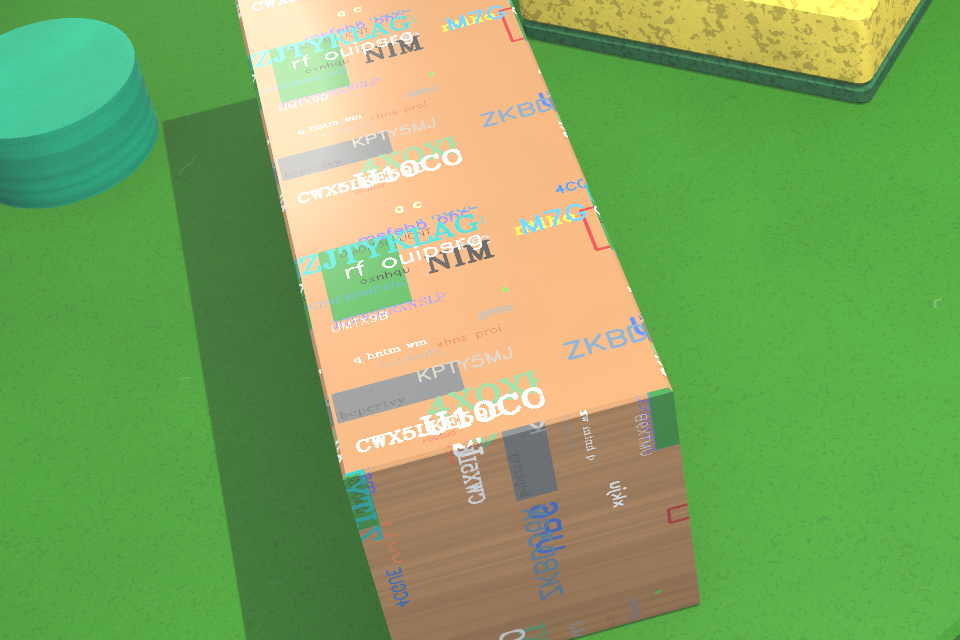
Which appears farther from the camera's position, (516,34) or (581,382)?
(516,34)

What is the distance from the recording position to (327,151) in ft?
1.574

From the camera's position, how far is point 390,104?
48.9 centimetres

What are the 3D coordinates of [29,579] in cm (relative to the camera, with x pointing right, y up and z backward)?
(-11.0, -6.4, -49.2)

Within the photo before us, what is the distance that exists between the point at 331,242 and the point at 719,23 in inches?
6.82

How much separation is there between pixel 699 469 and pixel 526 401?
88mm

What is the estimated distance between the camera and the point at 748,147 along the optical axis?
1.860 feet

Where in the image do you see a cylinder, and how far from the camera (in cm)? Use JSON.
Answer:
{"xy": [70, 112], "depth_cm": 58.4}

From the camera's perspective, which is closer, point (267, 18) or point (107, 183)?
point (267, 18)

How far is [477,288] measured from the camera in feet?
1.432

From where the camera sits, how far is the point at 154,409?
0.528m

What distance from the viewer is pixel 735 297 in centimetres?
52.4

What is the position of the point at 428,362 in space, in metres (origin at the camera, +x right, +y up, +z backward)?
(-0.011, -0.009, -0.422)

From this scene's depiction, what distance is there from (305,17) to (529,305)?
0.131 meters

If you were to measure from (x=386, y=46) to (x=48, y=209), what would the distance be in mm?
142

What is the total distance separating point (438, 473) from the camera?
40.8 cm

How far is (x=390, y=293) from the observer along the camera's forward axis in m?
0.440

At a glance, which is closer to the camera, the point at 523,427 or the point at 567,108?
the point at 523,427
